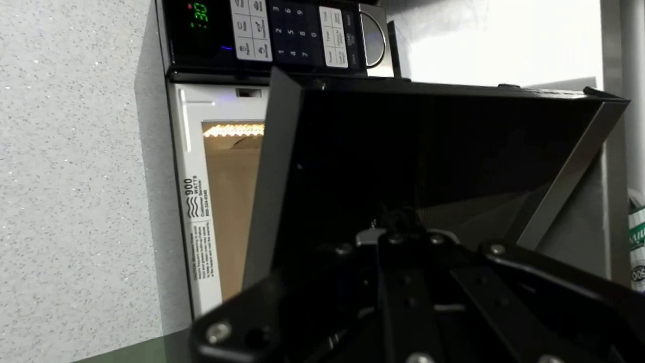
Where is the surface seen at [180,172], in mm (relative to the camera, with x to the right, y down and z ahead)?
(-133, -9, 338)

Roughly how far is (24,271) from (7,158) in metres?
0.204

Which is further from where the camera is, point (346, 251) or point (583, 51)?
point (583, 51)

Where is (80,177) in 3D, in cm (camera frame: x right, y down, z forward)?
(-47.3, -0.8, 71.4)

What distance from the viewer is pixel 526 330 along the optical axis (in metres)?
0.077

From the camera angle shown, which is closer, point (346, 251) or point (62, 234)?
point (346, 251)

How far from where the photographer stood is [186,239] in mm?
335

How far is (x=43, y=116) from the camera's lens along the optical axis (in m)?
0.685

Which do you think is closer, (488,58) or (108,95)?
(488,58)

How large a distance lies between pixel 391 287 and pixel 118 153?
2.599 ft

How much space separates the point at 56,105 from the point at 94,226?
239 millimetres

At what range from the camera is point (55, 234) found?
0.692 meters

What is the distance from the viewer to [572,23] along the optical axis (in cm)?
29.5

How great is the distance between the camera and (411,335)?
0.076m

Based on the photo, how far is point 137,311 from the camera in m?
0.768

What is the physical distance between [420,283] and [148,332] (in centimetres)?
84.2

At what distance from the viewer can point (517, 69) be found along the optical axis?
1.104ft
